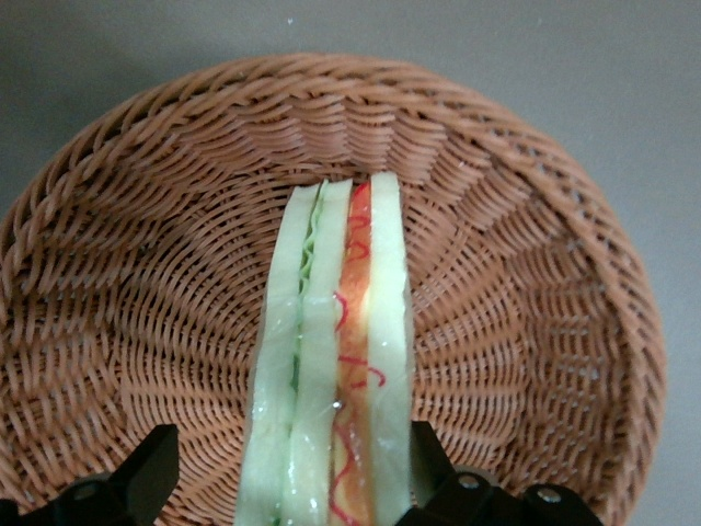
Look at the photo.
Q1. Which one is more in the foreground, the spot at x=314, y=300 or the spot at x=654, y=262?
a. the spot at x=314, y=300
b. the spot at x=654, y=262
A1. a

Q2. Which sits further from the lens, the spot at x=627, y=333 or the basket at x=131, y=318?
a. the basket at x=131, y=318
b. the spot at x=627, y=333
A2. a

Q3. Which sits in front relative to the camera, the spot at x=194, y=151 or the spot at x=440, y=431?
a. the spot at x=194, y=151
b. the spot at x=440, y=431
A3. a

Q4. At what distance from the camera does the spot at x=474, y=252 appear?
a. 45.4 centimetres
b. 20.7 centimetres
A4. b

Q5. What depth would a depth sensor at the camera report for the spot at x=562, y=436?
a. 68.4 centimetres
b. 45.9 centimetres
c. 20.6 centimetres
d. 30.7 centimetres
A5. c

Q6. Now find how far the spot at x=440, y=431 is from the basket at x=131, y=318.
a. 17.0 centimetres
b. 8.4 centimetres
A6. a

